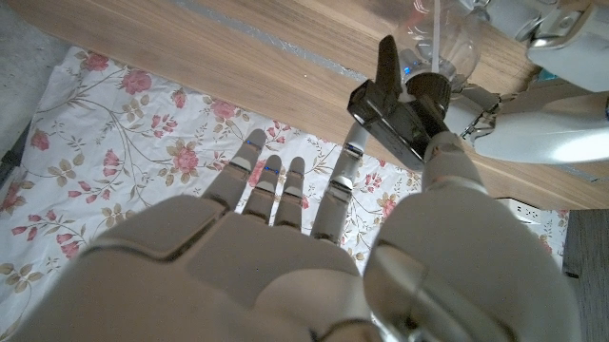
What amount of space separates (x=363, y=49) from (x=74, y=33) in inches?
23.16

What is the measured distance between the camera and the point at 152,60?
0.457 m

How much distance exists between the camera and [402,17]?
251 millimetres

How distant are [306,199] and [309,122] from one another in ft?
0.635

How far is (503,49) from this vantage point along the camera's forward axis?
0.256 meters

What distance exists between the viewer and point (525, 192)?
0.604 metres

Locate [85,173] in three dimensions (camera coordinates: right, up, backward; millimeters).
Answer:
(-494, 10, -469)

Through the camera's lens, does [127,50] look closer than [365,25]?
No

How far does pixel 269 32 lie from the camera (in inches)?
12.53

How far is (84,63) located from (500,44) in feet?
2.607

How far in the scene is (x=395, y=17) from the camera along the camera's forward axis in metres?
0.253

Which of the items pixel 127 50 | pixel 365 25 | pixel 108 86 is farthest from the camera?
pixel 108 86

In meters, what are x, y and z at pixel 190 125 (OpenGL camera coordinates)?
(-0.297, 0.122, -0.535)

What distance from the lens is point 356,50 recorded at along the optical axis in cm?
30.9

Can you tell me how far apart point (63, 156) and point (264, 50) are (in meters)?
0.498

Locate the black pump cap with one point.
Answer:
(392, 119)

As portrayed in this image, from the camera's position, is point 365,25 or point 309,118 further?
point 309,118

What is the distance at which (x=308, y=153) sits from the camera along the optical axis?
1.967 feet
